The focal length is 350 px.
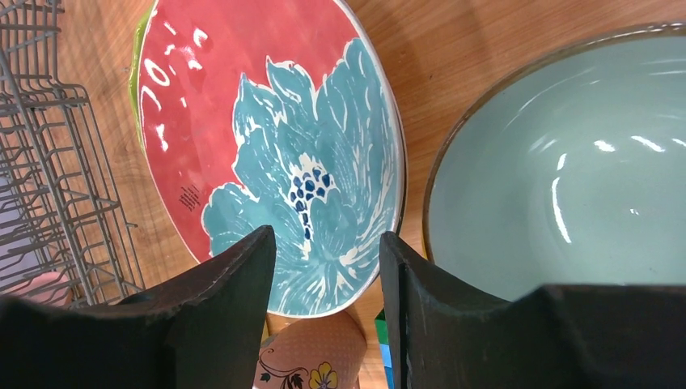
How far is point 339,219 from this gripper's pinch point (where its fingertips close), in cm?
4.5

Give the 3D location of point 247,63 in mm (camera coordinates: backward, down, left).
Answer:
(-203, -76, 54)

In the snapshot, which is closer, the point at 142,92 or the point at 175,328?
the point at 175,328

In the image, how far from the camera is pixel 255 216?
240 mm

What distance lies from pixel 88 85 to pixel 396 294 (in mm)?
479

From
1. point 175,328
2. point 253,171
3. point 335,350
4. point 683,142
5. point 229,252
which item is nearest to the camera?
point 175,328

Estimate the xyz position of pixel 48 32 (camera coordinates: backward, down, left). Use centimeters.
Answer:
(-42.1, -19.6, 35.7)

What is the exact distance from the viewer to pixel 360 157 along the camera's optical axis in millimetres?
173

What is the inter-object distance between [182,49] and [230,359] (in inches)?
7.88

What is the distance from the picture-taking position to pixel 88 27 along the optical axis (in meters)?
0.377

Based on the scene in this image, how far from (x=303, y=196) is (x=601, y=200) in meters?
0.149

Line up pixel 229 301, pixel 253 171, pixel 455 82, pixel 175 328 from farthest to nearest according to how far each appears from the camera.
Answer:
1. pixel 253 171
2. pixel 455 82
3. pixel 229 301
4. pixel 175 328

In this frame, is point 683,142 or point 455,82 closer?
point 683,142

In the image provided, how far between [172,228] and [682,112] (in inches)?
17.07

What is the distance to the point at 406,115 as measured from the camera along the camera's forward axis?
0.215 meters

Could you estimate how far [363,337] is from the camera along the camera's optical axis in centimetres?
29.2

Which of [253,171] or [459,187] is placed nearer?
[459,187]

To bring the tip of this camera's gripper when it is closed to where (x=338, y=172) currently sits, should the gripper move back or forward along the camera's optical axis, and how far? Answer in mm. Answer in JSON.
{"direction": "forward", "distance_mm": 37}

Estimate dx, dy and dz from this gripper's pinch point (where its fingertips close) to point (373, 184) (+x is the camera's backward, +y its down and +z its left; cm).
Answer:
(-1.9, -2.2, -2.2)

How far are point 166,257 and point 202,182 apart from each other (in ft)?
0.751

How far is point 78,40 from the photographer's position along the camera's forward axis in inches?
15.56

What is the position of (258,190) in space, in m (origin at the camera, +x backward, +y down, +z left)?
(-0.231, -0.002, 0.054)

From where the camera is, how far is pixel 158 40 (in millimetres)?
221

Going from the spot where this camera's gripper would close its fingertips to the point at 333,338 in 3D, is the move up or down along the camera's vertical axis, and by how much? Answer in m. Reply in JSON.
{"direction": "down", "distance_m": 0.092}

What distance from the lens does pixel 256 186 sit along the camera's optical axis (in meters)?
0.231

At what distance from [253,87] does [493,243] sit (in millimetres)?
158

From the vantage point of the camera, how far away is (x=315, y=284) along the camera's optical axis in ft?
0.691
